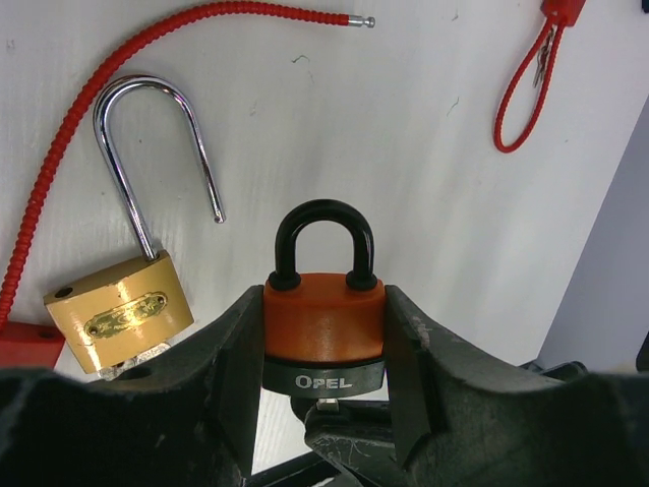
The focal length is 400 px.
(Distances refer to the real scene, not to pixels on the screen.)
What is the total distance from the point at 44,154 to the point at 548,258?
520mm

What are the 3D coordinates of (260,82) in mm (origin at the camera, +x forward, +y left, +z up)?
(203, 32, 82)

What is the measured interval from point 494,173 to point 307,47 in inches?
8.68

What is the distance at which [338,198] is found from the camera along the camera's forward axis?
260 mm

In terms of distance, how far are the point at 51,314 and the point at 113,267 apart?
0.03 meters

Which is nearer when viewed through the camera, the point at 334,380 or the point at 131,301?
the point at 334,380

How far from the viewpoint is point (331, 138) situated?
0.24 m

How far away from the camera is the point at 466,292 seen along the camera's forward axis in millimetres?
403

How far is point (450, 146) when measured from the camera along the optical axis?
1.000ft

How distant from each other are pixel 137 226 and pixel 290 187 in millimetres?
87

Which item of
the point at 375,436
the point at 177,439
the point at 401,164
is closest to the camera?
the point at 177,439

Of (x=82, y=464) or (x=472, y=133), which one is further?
(x=472, y=133)

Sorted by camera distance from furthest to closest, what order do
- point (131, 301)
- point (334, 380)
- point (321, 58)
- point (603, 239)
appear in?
point (603, 239)
point (321, 58)
point (131, 301)
point (334, 380)

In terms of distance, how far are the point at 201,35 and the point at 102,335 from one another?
14.7 centimetres

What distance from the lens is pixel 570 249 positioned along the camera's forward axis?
0.52 metres

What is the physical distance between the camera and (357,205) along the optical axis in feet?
0.89

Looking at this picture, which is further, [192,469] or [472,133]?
[472,133]

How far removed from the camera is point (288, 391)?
0.13m

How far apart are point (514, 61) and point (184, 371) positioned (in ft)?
1.12

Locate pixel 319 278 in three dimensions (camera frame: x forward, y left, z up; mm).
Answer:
(137, 2, -12)

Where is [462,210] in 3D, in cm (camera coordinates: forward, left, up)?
(34.5, -12.1, 2.8)

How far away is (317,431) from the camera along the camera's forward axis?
0.16m

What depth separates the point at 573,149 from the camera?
0.42 meters
